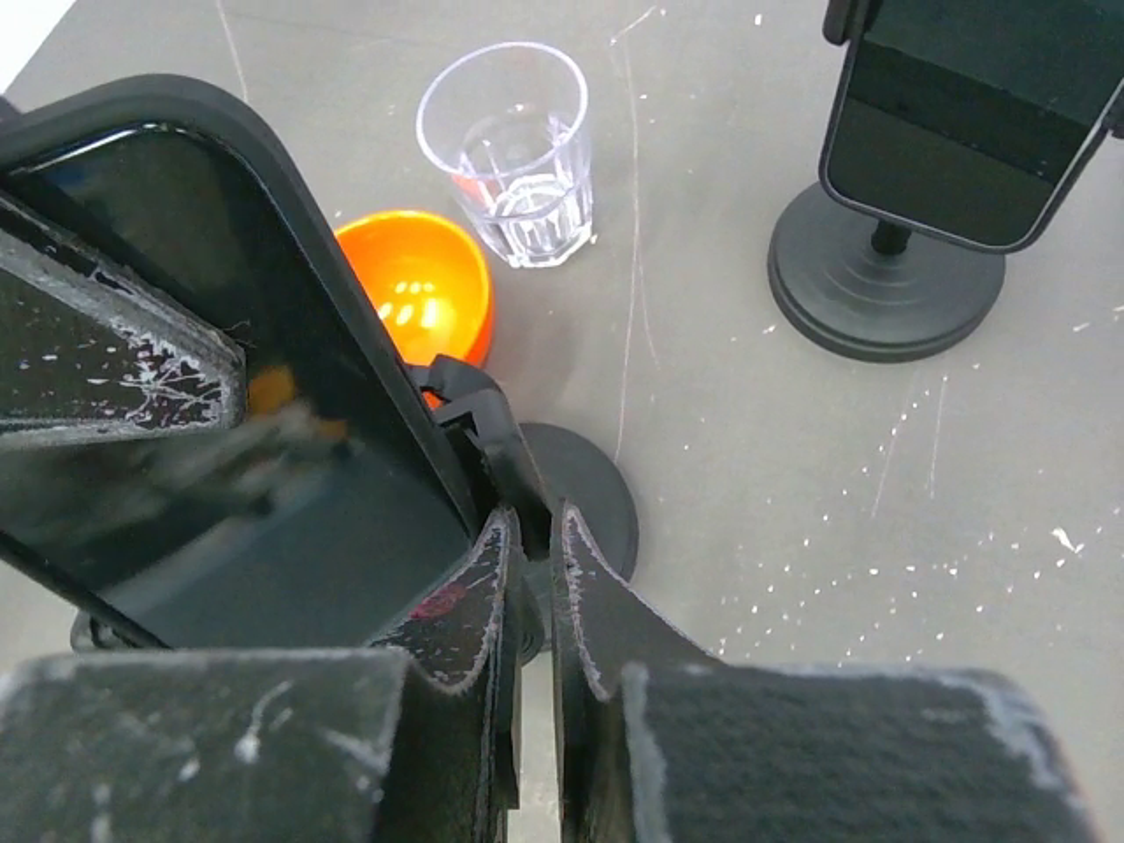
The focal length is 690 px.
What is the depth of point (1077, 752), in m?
0.269
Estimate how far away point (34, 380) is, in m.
0.087
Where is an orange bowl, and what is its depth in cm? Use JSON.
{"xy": [418, 267], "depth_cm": 37.0}
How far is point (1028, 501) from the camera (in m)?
0.305
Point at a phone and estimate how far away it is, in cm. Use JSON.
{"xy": [973, 104], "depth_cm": 20.4}
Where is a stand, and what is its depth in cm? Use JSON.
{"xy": [875, 294], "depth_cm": 33.6}
